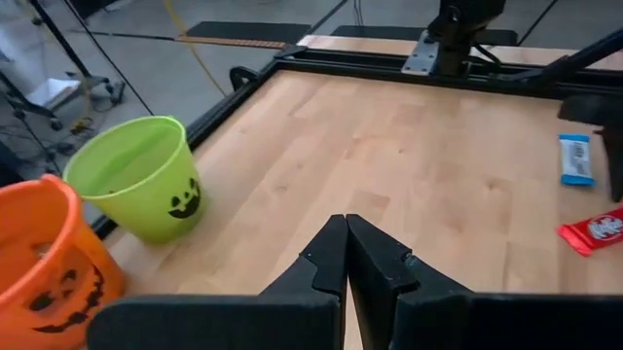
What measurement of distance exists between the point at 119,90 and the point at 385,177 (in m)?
3.006

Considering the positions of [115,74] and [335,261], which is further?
[115,74]

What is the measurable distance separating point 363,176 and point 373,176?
1.4cm

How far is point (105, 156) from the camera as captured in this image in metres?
0.419

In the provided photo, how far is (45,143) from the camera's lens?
7.626 feet

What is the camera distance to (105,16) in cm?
463.8

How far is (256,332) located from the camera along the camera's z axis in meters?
0.036

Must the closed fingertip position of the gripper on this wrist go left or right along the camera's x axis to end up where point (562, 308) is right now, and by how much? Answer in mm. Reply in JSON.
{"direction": "right", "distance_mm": 17}

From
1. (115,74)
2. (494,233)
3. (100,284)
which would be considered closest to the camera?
(100,284)

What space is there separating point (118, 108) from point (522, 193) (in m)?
2.947

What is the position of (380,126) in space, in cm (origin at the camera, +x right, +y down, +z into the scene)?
(11.1, -8.5, 52.7)

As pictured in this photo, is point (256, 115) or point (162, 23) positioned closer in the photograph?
point (256, 115)

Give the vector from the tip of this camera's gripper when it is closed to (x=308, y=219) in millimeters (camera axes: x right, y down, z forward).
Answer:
(-17, 35, 305)

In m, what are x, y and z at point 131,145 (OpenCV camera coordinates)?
(-0.254, -0.046, 0.439)

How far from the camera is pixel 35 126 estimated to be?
8.321 feet

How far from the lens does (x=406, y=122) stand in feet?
1.715

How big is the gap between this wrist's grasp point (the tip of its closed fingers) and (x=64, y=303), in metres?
0.317

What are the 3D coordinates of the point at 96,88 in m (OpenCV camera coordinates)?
(-1.987, -0.816, 2.861)

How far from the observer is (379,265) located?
69mm

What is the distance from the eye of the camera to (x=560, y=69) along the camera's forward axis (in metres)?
0.483

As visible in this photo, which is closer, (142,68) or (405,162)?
(405,162)

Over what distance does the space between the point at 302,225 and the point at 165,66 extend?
3234 millimetres

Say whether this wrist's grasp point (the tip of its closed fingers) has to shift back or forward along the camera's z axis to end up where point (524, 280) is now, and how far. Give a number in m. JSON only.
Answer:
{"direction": "forward", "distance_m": 0.208}

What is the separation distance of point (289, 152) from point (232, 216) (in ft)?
0.471

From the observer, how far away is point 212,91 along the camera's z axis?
2.555 m

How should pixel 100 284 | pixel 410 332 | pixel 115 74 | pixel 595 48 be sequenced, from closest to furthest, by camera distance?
pixel 410 332, pixel 100 284, pixel 595 48, pixel 115 74

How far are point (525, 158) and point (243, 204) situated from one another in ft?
1.297
